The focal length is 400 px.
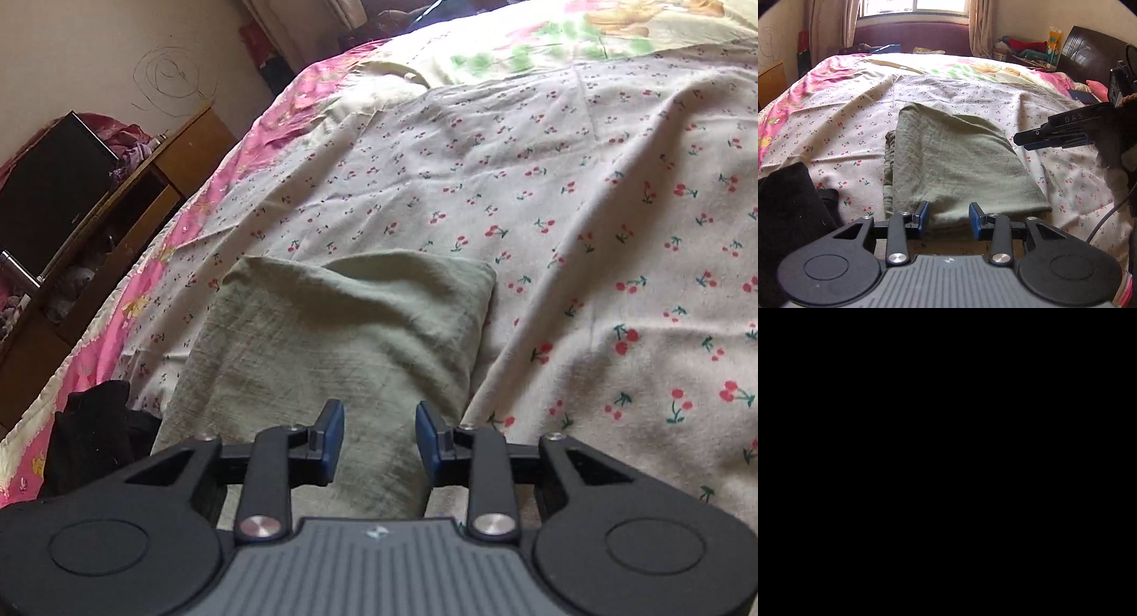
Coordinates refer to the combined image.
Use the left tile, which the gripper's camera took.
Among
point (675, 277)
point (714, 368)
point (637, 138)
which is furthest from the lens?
point (637, 138)

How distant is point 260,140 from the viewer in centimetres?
89.5

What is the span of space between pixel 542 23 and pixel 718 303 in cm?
63.6

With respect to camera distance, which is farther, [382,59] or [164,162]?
[164,162]

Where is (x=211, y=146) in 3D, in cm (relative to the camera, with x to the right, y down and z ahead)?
(-62.9, -61.0, 131.8)

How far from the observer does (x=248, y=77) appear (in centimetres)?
202.3

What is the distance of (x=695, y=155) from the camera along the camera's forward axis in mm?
199

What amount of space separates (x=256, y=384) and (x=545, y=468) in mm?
201

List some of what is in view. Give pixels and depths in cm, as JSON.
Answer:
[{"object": "wooden cabinet", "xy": [115, 212], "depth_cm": 114.8}]

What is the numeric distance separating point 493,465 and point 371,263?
0.209 m

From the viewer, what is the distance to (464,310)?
216 millimetres

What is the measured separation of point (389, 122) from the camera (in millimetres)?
489

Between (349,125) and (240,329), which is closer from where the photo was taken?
(240,329)

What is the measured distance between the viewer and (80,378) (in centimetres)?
51.7

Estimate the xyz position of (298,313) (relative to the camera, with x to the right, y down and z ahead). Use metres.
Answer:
(-0.052, 0.003, 0.255)

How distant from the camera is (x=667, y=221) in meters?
0.198

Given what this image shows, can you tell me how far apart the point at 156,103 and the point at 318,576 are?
217.0 cm

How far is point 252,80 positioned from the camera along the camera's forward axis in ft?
6.712
